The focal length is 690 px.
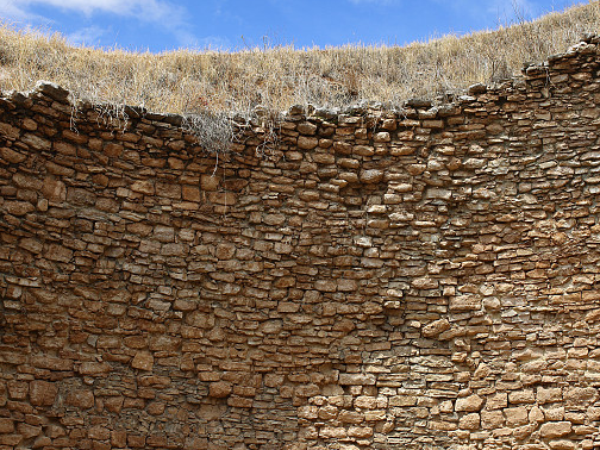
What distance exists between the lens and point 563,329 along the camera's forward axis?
6.76 metres

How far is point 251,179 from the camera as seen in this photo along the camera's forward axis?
7.61 meters

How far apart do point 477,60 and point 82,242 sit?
5786mm

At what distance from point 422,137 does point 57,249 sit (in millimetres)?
4020

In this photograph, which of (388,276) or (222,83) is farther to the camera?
(222,83)

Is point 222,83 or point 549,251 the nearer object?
point 549,251

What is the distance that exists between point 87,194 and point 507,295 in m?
4.49

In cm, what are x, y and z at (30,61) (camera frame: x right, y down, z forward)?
(-360, -219, 951)

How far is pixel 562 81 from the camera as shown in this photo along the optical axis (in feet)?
24.4

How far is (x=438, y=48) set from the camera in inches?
443

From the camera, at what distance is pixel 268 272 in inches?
290

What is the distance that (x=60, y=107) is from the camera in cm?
732

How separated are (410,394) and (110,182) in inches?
150

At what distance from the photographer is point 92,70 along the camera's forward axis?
9.98 meters

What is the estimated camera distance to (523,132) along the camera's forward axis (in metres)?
7.44

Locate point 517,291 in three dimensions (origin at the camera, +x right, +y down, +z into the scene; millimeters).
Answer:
(2246, 683, 6989)

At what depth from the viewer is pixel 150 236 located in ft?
24.1

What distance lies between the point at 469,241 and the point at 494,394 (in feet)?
5.29

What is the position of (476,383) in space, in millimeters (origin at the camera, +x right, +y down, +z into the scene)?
(1782, 1601, 6820)

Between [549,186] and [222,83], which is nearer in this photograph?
[549,186]

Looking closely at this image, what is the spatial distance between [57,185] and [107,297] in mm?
1265
